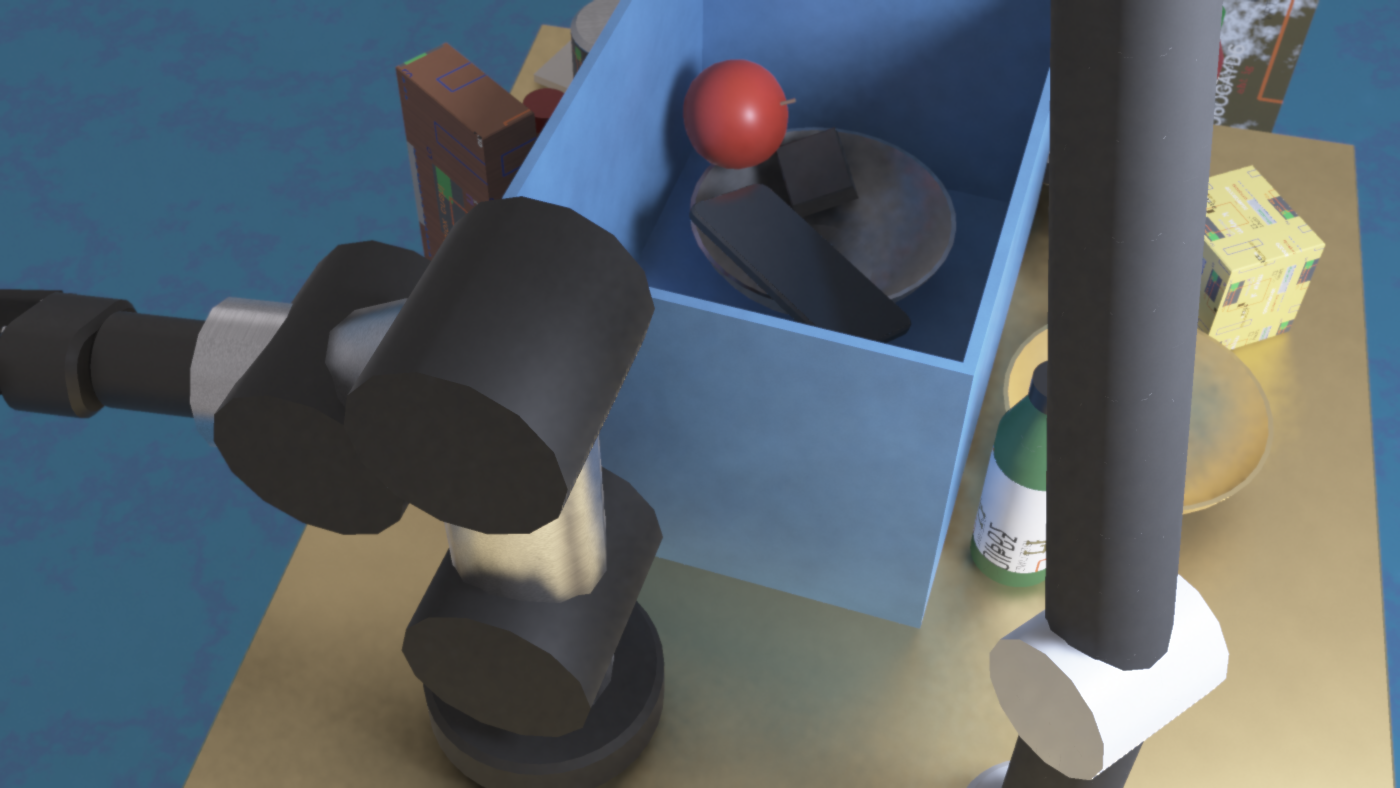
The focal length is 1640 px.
(1) Which object, the phone at (x=797, y=265) or the spot at pixel (x=1397, y=579), has more distance to the camera? Reply in plain English.
Solution: Probably the spot at pixel (x=1397, y=579).
(2) what is distance of the cube at (x=816, y=172) to the camera
I need it in cm. Reply in plain English.
Solution: Roughly 111.3 cm from the viewpoint.
(3) Find the depth of the box at (x=1252, y=260). I need it in cm. Reply in plain English.
Solution: Somewhere near 103.5 cm.
(4) Determine the distance from the phone at (x=797, y=265) to the cube at (x=816, y=172). I need it in cm. Reply in plain English.
Solution: That's roughly 10.7 cm.
(5) How far into the scene is the spot at pixel (x=976, y=54), counting from the camera, in cm? Reply in plain English.
Solution: Roughly 110.1 cm.
(6) Distance, the spot at pixel (x=976, y=54) to the box at (x=1252, y=260), in cm? Reply in plain English.
Solution: Just about 22.7 cm.
(7) What's the as-the-crow-flies distance from the spot at pixel (x=1397, y=579) to the spot at pixel (x=123, y=13), in cm? Reply in plain English.
Solution: About 210.5 cm apart.
